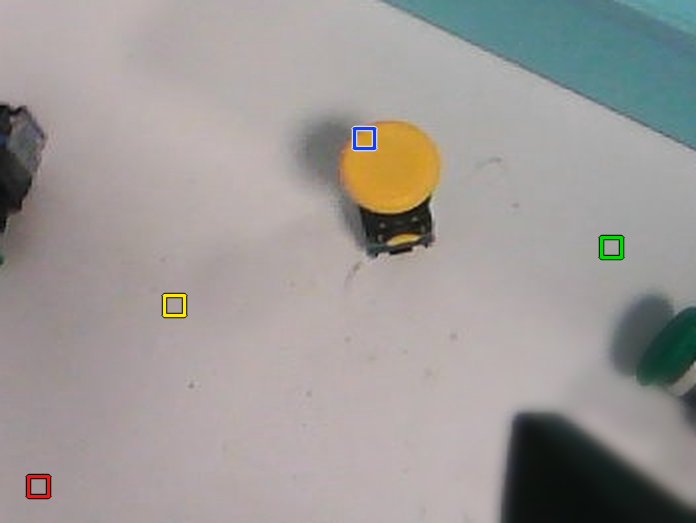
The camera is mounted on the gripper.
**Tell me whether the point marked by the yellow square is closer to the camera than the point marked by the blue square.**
No.

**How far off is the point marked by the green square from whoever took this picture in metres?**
0.442 meters.

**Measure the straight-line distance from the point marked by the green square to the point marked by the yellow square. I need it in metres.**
0.197 meters.

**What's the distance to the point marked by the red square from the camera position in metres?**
0.422 meters.

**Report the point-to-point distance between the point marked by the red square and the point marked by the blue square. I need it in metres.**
0.206 meters.

